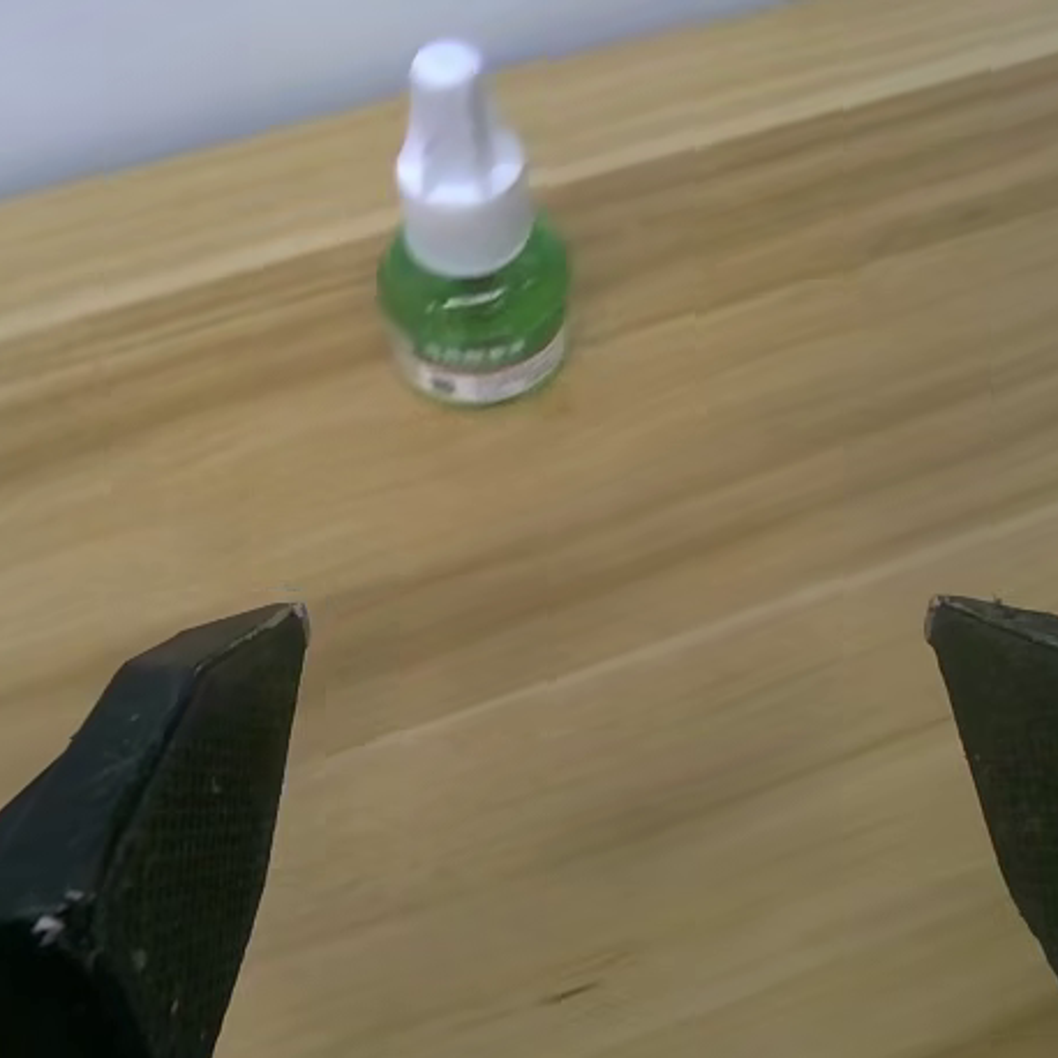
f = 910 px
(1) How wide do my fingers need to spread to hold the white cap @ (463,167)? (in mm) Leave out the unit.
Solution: 25
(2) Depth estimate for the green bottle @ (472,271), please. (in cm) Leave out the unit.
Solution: 19.1
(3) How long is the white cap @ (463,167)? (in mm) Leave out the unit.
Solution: 44
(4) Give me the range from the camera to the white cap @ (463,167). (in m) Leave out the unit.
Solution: 0.176
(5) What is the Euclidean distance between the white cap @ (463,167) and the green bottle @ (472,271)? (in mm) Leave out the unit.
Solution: 22
